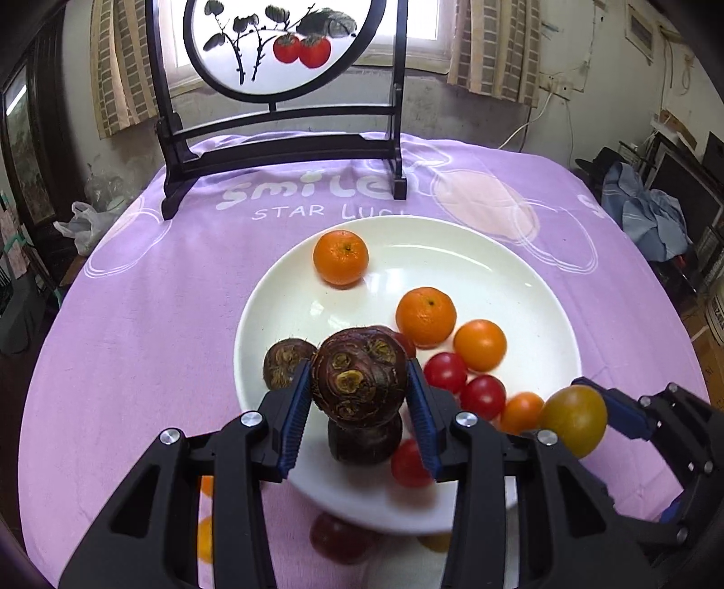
Q: Can you see whether the spot at pixel 250,192 or the spot at pixel 171,438 is farther from the camera?
A: The spot at pixel 250,192 is the farther one.
Q: Is it more than 1.4 in from the camera to the spot at pixel 236,424? (yes/no)
A: Yes.
Q: Work out whether the spot at pixel 376,85 or the spot at pixel 381,492 is the more distant one.
A: Farther: the spot at pixel 376,85
